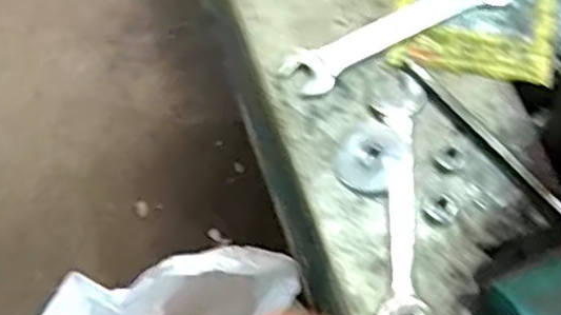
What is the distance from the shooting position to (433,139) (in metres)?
0.482

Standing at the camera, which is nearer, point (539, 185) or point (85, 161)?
point (539, 185)

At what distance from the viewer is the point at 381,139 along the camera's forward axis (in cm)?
48.4

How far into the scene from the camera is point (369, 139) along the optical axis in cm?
48.1

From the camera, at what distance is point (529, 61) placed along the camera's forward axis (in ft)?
1.643

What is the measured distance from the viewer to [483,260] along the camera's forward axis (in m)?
0.451

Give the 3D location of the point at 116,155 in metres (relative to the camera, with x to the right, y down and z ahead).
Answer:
(-0.327, -0.004, 1.508)

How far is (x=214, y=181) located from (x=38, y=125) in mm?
380

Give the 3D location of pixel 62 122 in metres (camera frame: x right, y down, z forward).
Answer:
(-0.439, -0.071, 1.537)

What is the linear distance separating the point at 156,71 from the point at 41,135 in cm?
26.2

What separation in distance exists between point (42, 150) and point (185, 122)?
0.292 metres

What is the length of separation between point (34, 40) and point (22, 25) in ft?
0.154

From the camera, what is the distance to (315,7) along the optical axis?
1.746 ft

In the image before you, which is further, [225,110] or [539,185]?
[225,110]

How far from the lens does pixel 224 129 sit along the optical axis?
4.831 feet

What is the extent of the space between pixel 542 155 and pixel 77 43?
4.346 feet

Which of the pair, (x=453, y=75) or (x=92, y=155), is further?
(x=92, y=155)

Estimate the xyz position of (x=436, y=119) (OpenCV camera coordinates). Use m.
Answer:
(0.106, -0.026, 0.487)

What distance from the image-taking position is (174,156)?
148.5 centimetres

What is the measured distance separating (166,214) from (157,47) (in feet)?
1.173

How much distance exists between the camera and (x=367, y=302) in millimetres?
441
